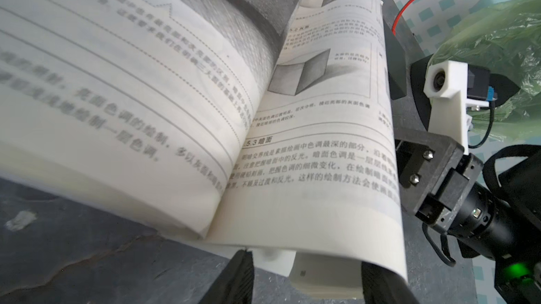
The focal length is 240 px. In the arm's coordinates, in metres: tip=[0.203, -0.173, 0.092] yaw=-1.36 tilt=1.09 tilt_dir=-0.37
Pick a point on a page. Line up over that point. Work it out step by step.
Page: at (113, 95)
Going straight down, the gripper lands at: (209, 250)
Error right in the image ≈ -0.070 m
Error up in the image ≈ 0.055 m
Image right, in the arm's axes = (cos(yaw), sin(yaw)) = (cos(-1.36), sin(-1.36)) = (0.209, -0.978)
Image up, in the arm's axes = (-sin(yaw), cos(yaw)) = (0.978, 0.209)
Move = error right × image right + error up × image up = -0.070 × (0.209, -0.978) + 0.055 × (0.978, 0.209) = (0.039, 0.080) m
New position = tip + move = (0.203, -0.173) + (0.039, 0.080) = (0.242, -0.093) m
Length of the move = √(0.039² + 0.080²) = 0.089 m
Lined up already (within 0.02 m)? 0.089 ≥ 0.02, so no
